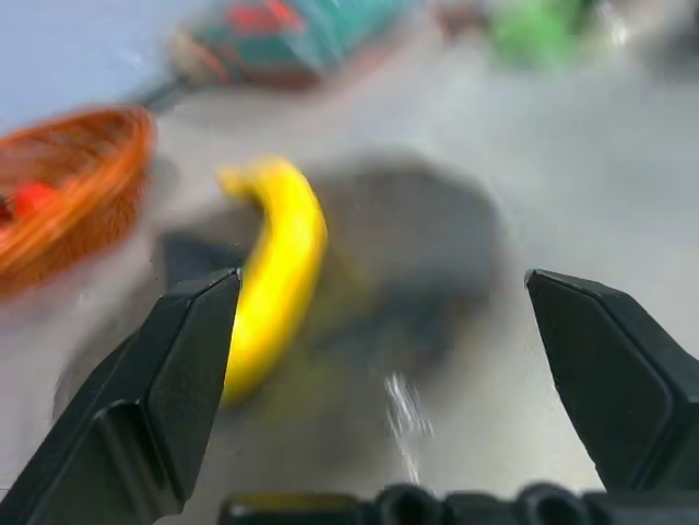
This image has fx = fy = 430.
How far does the spot at pixel x=120, y=131 lie from the point of view of this shot?
A: 756 mm B: 374 mm
B
What's the spatial distance between the spot at pixel x=496, y=451 and the spot at pixel x=402, y=400?
A: 7 mm B: 39 mm C: 22 mm D: 12 mm
B
Depth reading at the spot at pixel x=469, y=22?
A: 660 mm B: 471 mm
B
need distance the spot at pixel x=294, y=439 to the spot at pixel x=120, y=131
A: 184 mm B: 102 mm C: 329 mm
C
depth from camera for the spot at pixel x=587, y=410
A: 49 mm B: 79 mm
B
If you measured straight from the spot at pixel x=359, y=465 to the spot at pixel x=587, y=410 with a ruler, what would you get?
A: 102 mm B: 68 mm C: 46 mm D: 30 mm
A
